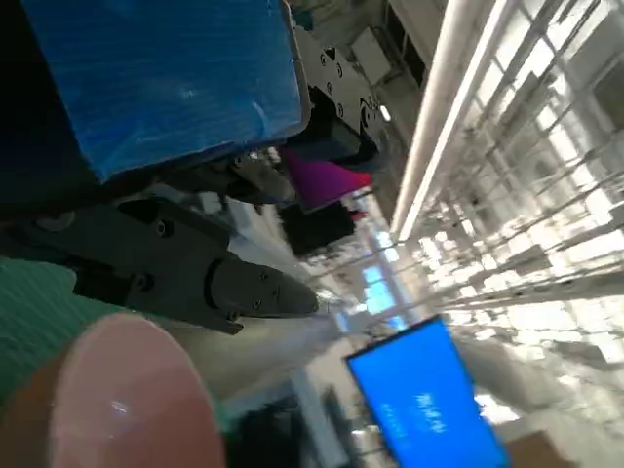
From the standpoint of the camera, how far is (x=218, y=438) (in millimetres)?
361

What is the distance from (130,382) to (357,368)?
835 mm

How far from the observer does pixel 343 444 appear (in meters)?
1.045

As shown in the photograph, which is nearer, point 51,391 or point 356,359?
point 51,391

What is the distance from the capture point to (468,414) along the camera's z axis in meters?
1.068

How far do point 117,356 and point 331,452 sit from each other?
0.835 meters

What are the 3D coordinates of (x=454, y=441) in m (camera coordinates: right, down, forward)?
(0.403, 0.573, 1.060)

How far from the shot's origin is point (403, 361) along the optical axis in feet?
3.551

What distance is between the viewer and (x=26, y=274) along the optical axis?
1.118ft

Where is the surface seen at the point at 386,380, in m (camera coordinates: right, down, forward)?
(0.214, 0.407, 1.077)

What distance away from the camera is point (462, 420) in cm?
106.6

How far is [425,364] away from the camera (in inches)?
42.59

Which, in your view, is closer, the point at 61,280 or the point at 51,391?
the point at 51,391

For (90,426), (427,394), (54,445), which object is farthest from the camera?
(427,394)

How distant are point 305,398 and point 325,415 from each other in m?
0.068

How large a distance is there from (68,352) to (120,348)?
0.083 metres

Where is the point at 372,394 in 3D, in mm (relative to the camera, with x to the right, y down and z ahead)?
(175, 445, 1074)

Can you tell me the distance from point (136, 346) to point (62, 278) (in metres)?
0.135

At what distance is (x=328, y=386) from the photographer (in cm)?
118.3

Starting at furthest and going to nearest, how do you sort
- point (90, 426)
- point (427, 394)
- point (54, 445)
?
point (427, 394), point (90, 426), point (54, 445)

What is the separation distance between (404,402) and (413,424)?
0.220ft

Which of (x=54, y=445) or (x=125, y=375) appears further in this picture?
(x=125, y=375)

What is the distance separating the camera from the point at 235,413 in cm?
101.2
